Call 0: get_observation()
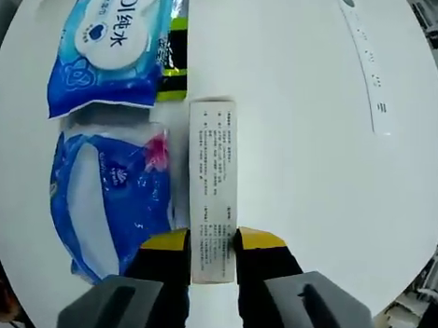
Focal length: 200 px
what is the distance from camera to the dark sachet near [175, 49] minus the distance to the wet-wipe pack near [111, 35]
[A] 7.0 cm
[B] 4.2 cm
B
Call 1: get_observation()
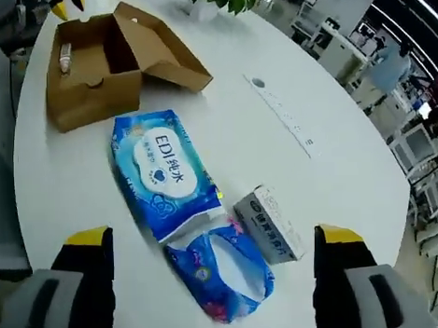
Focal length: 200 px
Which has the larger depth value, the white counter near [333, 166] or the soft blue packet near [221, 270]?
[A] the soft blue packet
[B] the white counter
B
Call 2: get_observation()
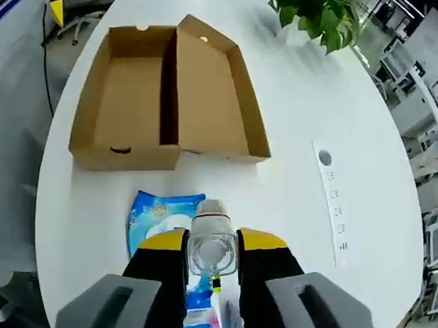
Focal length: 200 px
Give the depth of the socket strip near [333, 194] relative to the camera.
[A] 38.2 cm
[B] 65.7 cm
A
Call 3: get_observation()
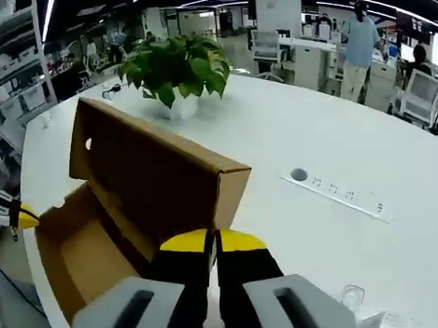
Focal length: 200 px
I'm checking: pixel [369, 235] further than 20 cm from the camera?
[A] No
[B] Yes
B
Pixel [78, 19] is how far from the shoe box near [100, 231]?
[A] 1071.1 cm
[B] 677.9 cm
B
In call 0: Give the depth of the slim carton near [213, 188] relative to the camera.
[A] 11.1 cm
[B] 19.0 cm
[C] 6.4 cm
A
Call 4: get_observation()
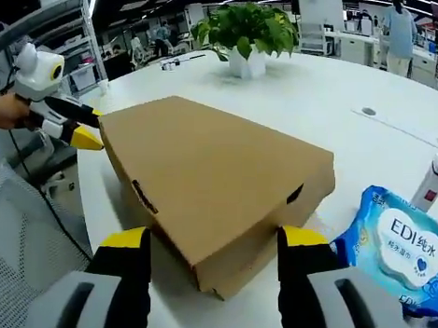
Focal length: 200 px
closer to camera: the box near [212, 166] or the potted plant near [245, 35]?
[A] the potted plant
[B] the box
B
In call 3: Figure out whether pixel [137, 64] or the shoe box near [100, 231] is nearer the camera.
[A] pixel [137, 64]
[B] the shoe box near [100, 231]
B
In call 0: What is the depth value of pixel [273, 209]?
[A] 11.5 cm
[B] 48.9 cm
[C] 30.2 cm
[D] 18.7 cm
D
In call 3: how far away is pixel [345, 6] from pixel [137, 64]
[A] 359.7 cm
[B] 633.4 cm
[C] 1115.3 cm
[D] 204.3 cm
B
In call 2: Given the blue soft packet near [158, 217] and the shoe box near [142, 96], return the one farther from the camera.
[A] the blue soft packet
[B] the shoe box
B
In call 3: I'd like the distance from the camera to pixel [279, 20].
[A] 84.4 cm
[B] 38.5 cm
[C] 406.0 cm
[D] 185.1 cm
C
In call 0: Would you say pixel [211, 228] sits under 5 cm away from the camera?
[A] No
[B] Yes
A
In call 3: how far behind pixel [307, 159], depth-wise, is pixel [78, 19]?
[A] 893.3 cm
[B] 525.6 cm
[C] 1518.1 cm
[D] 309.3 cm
D
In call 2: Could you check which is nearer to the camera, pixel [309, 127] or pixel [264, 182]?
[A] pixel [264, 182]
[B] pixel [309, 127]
A
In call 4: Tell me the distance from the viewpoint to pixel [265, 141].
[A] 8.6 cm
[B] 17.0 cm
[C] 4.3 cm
B
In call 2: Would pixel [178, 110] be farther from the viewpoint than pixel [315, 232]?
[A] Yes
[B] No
B
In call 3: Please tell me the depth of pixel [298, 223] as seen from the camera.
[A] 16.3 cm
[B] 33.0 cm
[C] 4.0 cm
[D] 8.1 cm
B
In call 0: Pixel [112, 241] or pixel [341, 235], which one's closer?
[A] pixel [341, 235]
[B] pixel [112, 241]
B
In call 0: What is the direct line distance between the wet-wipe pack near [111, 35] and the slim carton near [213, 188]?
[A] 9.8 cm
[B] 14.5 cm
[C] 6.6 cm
B
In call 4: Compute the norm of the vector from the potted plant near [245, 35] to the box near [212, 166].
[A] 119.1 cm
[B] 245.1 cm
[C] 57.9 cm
C
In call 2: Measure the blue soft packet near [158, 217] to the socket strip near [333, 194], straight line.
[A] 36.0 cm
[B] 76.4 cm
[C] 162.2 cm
A
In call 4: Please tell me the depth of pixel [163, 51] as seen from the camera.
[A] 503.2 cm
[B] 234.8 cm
A
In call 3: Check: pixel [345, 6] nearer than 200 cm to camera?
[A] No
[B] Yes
A
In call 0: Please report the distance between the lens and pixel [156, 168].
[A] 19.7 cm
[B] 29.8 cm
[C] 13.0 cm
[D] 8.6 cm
C
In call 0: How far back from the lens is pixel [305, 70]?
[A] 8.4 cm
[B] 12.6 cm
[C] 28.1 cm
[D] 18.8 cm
D
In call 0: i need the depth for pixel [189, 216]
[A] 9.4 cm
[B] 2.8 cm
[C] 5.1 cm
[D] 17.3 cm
D
